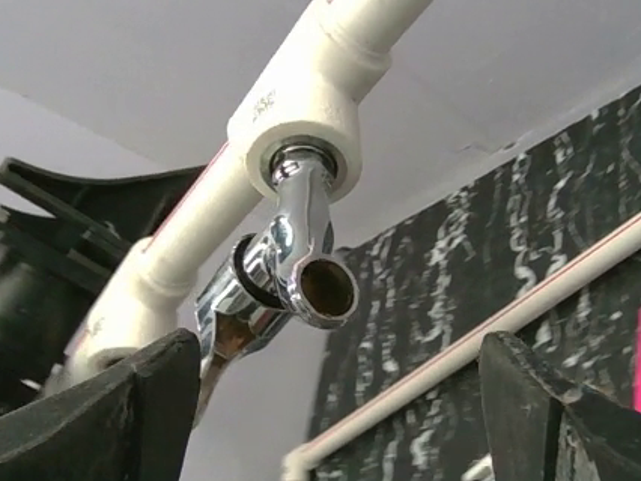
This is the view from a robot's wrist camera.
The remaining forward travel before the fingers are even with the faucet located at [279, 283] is 2.4 centimeters.
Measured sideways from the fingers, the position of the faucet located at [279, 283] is 1.6 centimeters left.
